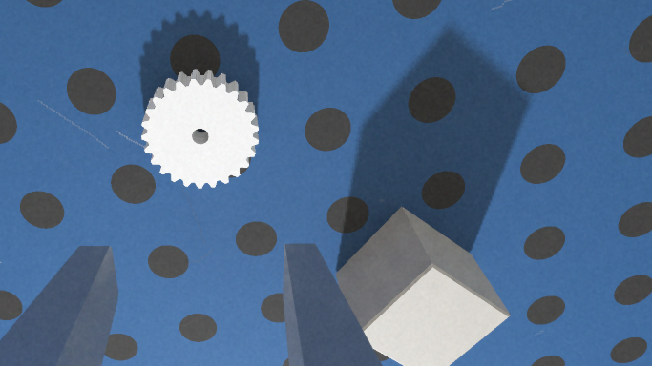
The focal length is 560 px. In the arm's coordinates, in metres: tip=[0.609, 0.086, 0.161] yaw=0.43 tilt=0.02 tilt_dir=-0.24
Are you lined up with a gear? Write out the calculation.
Gear: pixel (206, 112)
Spot straight below the gripper: (209, 130)
Offset right in the image: about -0.002 m
Offset up in the image: about 0.006 m
Image right, in the arm's axes = (cos(yaw), sin(yaw)) = (cos(0.43), sin(0.43)) = (0.909, 0.417)
Image up, in the arm's axes = (-sin(yaw), cos(yaw)) = (-0.417, 0.909)
Move = offset right * image right + offset up * image up = -0.002 * (0.909, 0.417) + 0.006 * (-0.417, 0.909) = (-0.004, 0.005) m
New position = tip + move = (0.609, 0.086) + (-0.004, 0.005) = (0.605, 0.091) m
Length of the move = sqrt((-0.004)^2 + 0.005^2) = 0.006 m
Lined up (within 0.02 m)? 0.006 < 0.02, so yes
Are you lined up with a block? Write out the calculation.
Block: pixel (419, 295)
Spot straight below the gripper: (209, 130)
Offset right in the image: about 0.073 m
Offset up in the image: about -0.053 m
Image right, in the arm's axes = (cos(yaw), sin(yaw)) = (cos(0.43), sin(0.43)) = (0.909, 0.417)
Image up, in the arm's axes = (-sin(yaw), cos(yaw)) = (-0.417, 0.909)
Move = offset right * image right + offset up * image up = 0.073 * (0.909, 0.417) + (-0.053) * (-0.417, 0.909) = (0.088, -0.018) m
New position = tip + move = (0.609, 0.086) + (0.088, -0.018) = (0.697, 0.068) m
Length of the move = sqrt(0.088^2 + (-0.018)^2) = 0.090 m
Lined up (within 0.02 m)? 0.090 >= 0.02, so no
